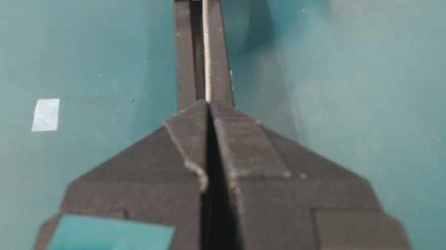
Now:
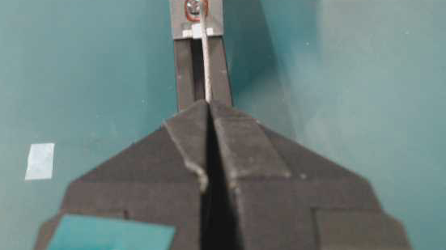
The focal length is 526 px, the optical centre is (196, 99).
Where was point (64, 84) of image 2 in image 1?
[69, 44]
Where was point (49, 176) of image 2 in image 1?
[55, 129]
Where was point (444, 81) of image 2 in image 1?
[434, 46]
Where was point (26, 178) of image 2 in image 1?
[32, 130]
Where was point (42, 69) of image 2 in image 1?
[48, 30]
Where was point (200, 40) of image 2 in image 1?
[199, 1]
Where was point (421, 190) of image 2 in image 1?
[406, 146]
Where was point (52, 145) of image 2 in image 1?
[57, 100]
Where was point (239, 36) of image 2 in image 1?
[238, 1]
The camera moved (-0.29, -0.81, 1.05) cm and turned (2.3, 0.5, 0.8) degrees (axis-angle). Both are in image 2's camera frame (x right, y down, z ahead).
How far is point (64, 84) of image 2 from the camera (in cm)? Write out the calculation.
Same point in image 1: (69, 44)
Lens distortion: small
With the camera's turn undone = (69, 44) rotated by (-2.3, -0.5, -0.8) degrees = (64, 67)
Disparity in y = 67 − 84 = -17 px
Pixels from centre = 67 − 99 = -32 px
Depth = (focal length × move down − pixels from centre × move ahead) ÷ disparity = (526 × (-0.81) − (-32) × 1.05) ÷ (-17) = (-426.06 − (-33.6)) ÷ (-17) = -392.46 ÷ (-17) = 23.1 cm
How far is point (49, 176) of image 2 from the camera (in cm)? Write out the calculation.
Same point in image 1: (55, 129)
Lens distortion: small
With the camera's turn undone = (55, 129) rotated by (-2.3, -0.5, -0.8) degrees = (50, 152)
Disparity in y = 152 − 176 = -24 px
Pixels from centre = 152 − 99 = 53 px
Depth = (focal length × move down − pixels from centre × move ahead) ÷ disparity = (526 × (-0.81) − 53 × 1.05) ÷ (-24) = (-426.06 − 55.65) ÷ (-24) = -481.71 ÷ (-24) = 20.1 cm
